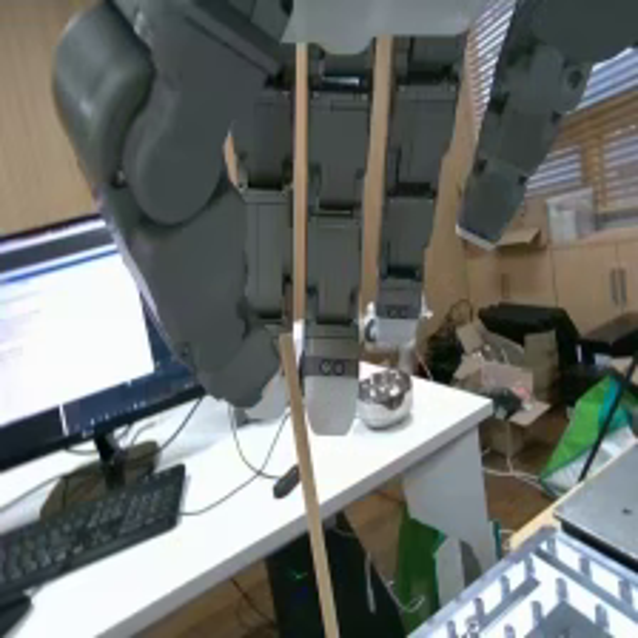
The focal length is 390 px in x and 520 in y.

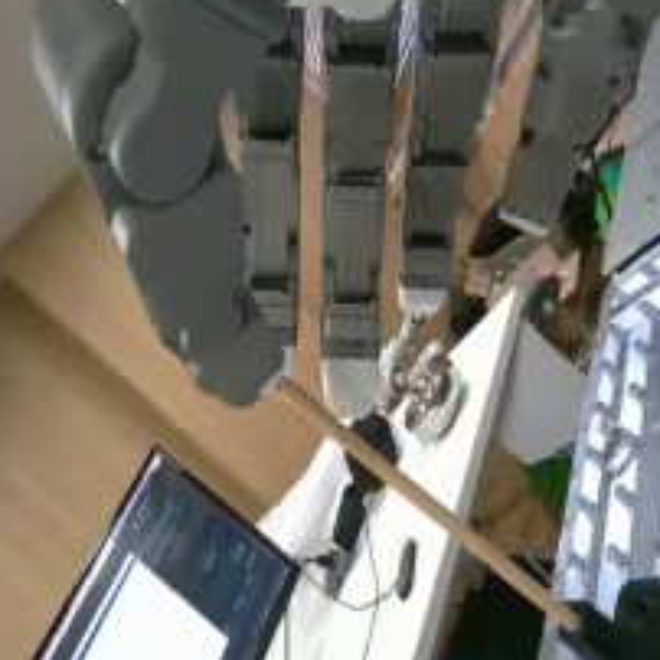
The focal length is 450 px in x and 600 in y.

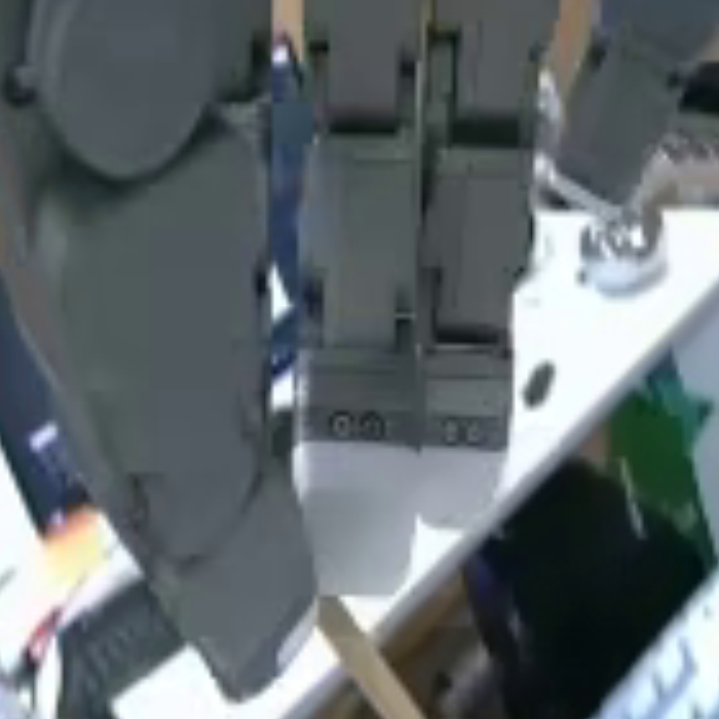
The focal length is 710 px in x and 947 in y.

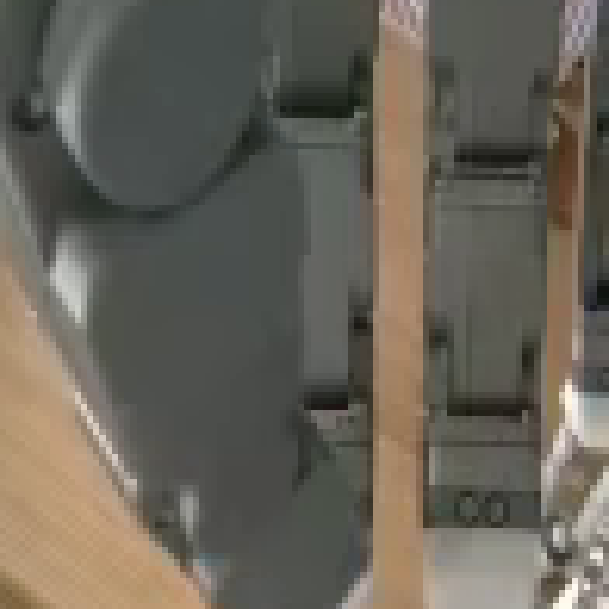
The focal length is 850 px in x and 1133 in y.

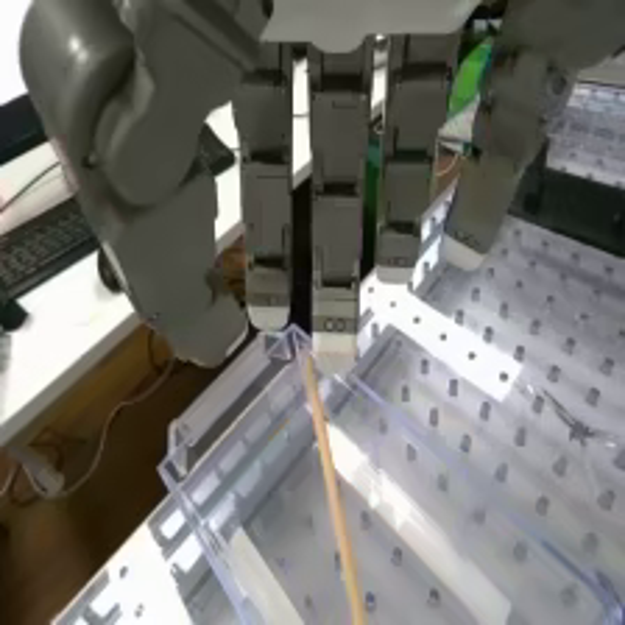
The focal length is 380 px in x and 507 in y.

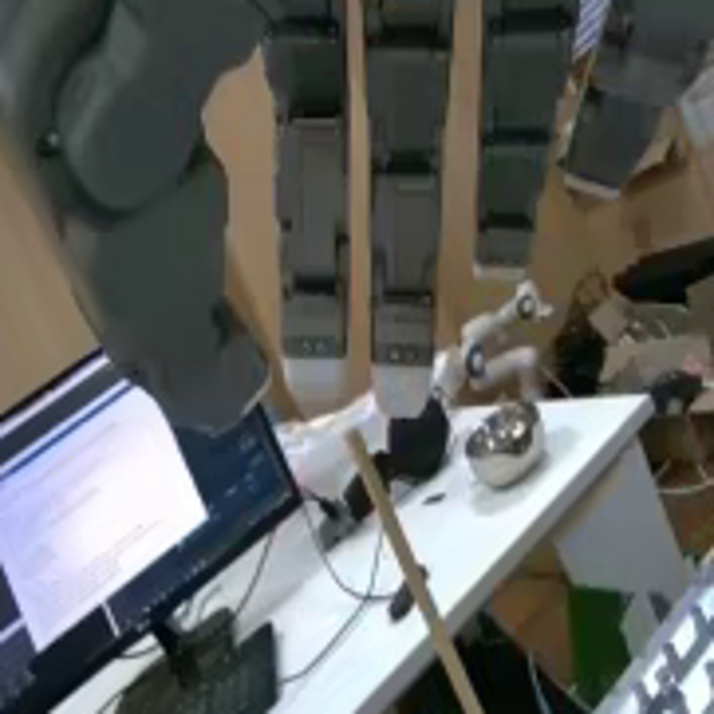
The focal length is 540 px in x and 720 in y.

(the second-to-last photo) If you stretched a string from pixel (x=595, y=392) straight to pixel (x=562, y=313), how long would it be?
5.8 centimeters
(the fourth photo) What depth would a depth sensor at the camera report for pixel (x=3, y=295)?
289.7 centimeters
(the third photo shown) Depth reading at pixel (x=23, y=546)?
121.4 centimeters
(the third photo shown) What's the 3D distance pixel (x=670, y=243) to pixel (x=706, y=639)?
62.1 centimeters
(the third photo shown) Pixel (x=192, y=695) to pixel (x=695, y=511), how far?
91.2 centimeters
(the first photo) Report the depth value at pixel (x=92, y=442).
97.9 centimeters
